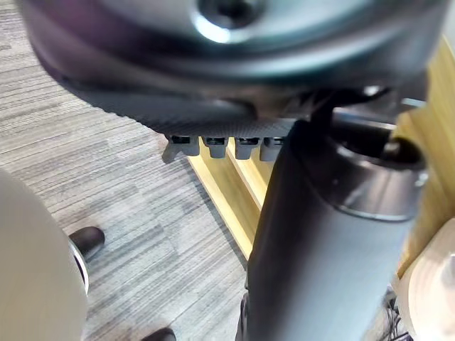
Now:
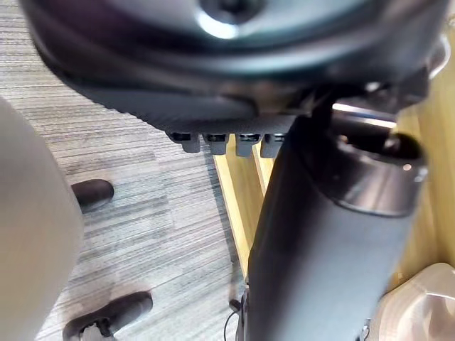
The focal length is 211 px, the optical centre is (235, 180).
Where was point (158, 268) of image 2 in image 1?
[171, 301]
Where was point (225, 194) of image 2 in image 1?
[218, 206]
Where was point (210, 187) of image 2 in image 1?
[203, 203]
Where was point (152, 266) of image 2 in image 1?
[164, 299]
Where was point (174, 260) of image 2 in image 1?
[186, 287]
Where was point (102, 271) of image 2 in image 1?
[114, 320]
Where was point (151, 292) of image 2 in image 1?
[171, 326]
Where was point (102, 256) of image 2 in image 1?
[110, 305]
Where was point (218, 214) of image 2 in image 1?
[218, 227]
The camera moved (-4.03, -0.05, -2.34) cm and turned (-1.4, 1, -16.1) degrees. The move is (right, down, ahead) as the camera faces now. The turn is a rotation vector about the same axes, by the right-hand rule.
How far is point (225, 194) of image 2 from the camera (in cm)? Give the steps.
In image 1: (218, 206)
Lens distortion: small
With the camera's turn undone = (218, 206) rotated by (1.4, -1, 16.1) degrees = (209, 195)
Parallax in x = 209 - 225 = -16 px
Pixels from centre = 209 - 235 = -26 px
Depth = (focal length * move right - pixels from centre * move ahead) / parallax = (211 * (-4.03) - (-26) * (-2.34)) / (-16) = (-850.33 - 60.84) / (-16) = -911.17 / (-16) = 56.9 cm
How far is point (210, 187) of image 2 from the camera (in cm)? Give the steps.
In image 1: (203, 203)
Lens distortion: small
With the camera's turn undone = (203, 203) rotated by (1.4, -1, 16.1) degrees = (195, 188)
Parallax in x = 195 - 210 = -15 px
Pixels from centre = 195 - 235 = -40 px
Depth = (focal length * move right - pixels from centre * move ahead) / parallax = (211 * (-4.03) - (-40) * (-2.34)) / (-15) = (-850.33 - 93.6) / (-15) = -943.93 / (-15) = 62.9 cm
